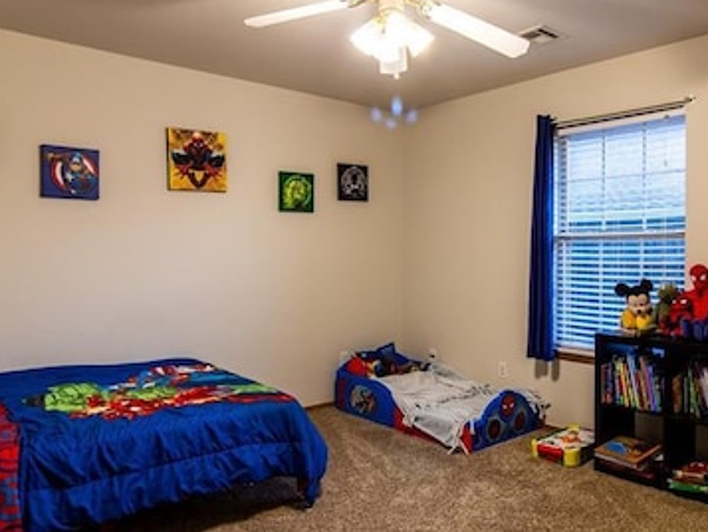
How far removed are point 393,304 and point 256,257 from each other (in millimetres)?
1299

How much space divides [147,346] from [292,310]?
40.5 inches

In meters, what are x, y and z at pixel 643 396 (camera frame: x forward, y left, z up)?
(3.12, -1.55, -0.69)

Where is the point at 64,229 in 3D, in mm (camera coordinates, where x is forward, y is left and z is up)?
(3597, 1625, 205)

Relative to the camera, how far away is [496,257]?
4298mm

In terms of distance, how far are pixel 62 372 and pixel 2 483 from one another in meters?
1.32

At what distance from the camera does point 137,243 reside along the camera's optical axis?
12.6 ft

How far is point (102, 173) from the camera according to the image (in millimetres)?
3708

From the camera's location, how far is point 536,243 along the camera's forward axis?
390 cm

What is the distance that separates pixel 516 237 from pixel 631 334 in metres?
1.21

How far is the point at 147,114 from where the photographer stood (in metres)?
3.85

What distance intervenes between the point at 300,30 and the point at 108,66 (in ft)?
4.10

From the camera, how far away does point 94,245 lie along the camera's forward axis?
3695 mm

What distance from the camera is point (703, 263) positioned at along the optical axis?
10.5 feet

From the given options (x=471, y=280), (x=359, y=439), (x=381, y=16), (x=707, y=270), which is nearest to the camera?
(x=381, y=16)

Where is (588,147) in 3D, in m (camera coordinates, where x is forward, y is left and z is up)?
(3.78, -1.50, 0.75)

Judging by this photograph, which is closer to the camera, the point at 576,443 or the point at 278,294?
the point at 576,443

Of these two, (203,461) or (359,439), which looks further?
(359,439)

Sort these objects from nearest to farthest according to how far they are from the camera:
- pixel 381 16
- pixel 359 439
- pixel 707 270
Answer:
1. pixel 381 16
2. pixel 707 270
3. pixel 359 439

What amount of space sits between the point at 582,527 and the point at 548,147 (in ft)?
7.54

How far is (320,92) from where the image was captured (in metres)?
4.44

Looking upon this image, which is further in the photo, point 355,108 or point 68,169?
point 355,108

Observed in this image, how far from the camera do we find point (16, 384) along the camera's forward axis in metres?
3.10
